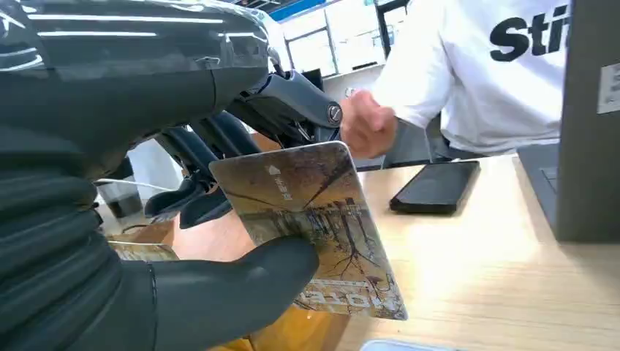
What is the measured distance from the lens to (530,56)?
21.43 inches

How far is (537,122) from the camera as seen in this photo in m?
0.568

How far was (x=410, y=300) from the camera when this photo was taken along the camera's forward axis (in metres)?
0.228

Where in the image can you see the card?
[311,219]
